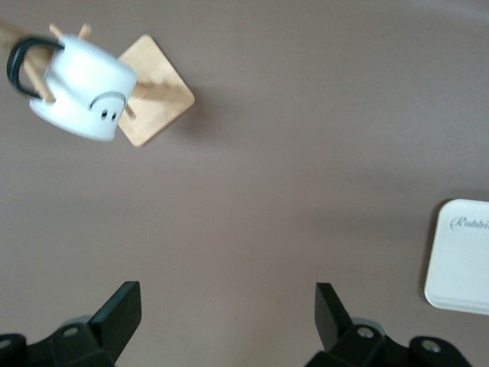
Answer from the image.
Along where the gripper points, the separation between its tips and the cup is 0.164m.
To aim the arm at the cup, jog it 0.157m left and 0.158m up.
